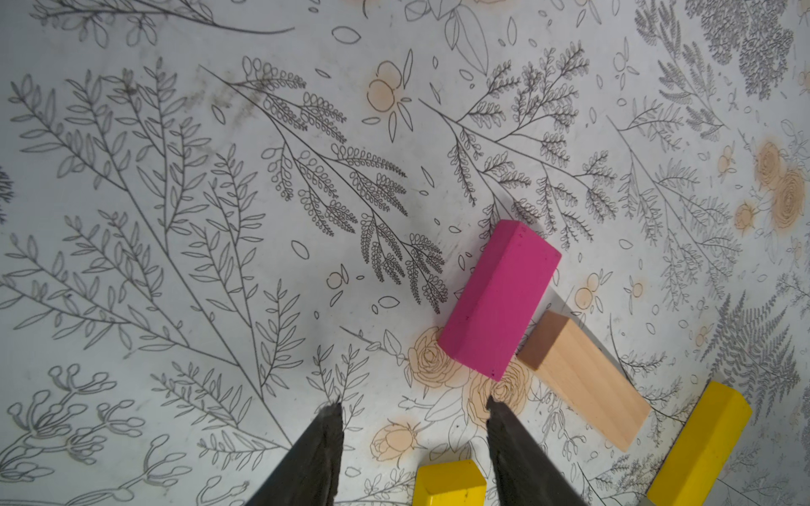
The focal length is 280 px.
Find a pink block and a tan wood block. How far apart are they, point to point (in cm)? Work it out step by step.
Pink block: at (507, 283), depth ≈ 12.0 cm
Tan wood block: at (561, 353), depth ≈ 13.5 cm
Difference across the image ≈ 4.5 cm
Depth difference = 13.5 − 12.0 = 1.5 cm
Distance = √(difference across the image² + depth difference²) = √(4.5² + 1.5²) = 4.7 cm
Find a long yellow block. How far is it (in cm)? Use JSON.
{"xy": [715, 424], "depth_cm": 19.0}
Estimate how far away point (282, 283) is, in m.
0.104
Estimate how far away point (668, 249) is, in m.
0.172
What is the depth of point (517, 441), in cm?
7.2
